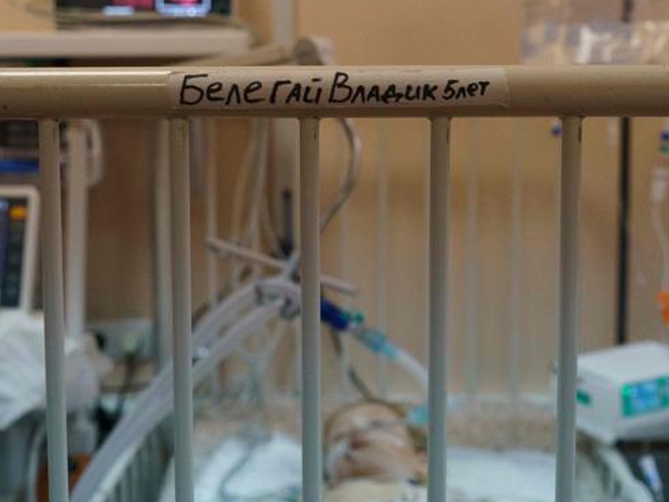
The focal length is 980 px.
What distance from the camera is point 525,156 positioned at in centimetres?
225

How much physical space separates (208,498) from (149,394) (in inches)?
17.8

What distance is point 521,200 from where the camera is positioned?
2.26 meters

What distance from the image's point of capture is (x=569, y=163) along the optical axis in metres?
0.72

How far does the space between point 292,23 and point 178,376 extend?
160cm

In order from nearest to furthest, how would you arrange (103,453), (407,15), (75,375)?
(103,453)
(75,375)
(407,15)

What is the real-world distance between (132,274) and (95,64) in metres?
0.51

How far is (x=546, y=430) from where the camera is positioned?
2.15m

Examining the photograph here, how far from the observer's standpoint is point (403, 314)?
2297 mm

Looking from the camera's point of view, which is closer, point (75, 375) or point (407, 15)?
point (75, 375)

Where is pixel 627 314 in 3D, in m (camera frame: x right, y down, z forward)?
(0.68, 0.15, 2.27)

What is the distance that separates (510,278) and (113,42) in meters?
1.03

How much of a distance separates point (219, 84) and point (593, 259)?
171 cm

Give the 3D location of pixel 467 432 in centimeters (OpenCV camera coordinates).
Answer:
(29, 40, 216)

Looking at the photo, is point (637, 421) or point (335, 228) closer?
point (637, 421)

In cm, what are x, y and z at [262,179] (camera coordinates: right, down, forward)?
(-16, -16, 222)

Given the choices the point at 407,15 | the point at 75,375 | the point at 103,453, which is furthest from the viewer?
the point at 407,15

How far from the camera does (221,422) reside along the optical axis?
86.5 inches

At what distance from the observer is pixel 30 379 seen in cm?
161

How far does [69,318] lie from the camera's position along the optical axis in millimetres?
1981

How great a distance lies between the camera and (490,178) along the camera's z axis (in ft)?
7.42

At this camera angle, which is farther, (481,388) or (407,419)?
(481,388)

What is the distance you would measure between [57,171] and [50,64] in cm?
146
